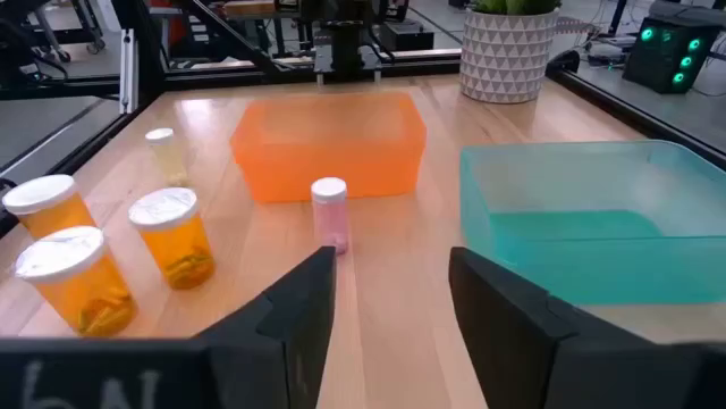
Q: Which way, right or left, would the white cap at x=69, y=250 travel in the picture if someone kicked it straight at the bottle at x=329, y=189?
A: right
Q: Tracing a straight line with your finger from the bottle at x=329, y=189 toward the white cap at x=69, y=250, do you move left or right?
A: left
